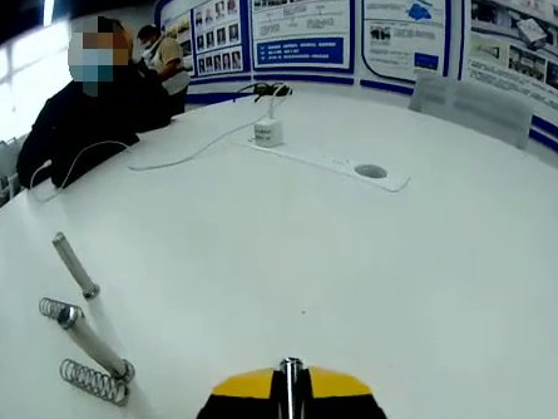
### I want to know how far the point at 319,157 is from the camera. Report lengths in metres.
0.360 metres

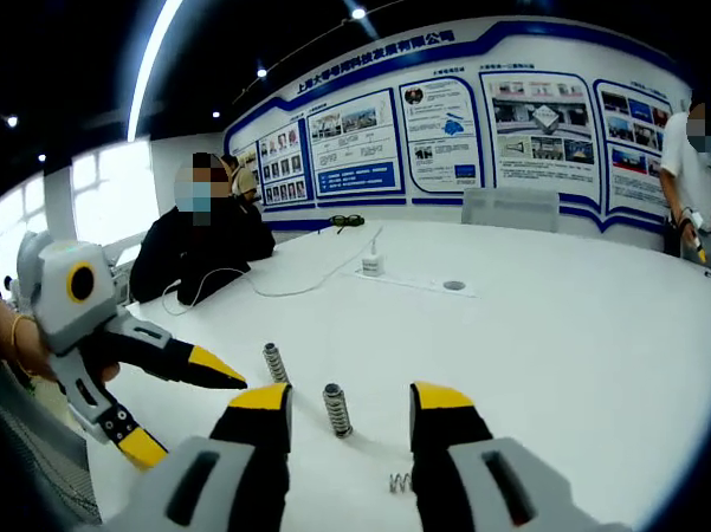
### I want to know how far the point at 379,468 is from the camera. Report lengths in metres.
0.141 metres

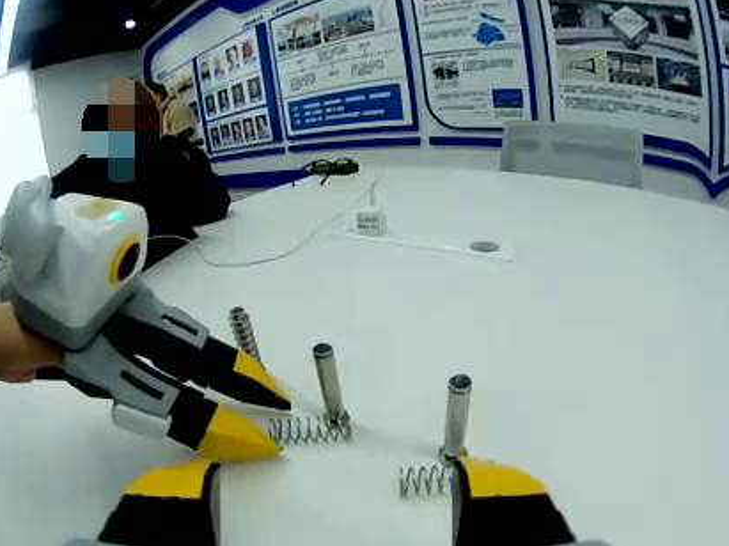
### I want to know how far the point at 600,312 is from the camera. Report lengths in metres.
0.303 metres

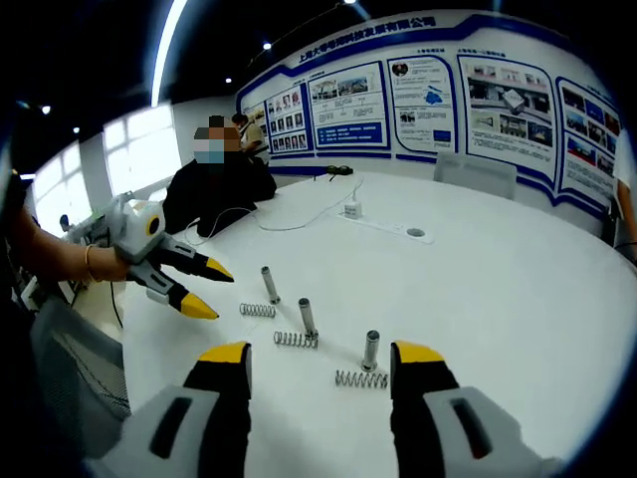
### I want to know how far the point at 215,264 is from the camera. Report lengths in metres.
0.256 metres

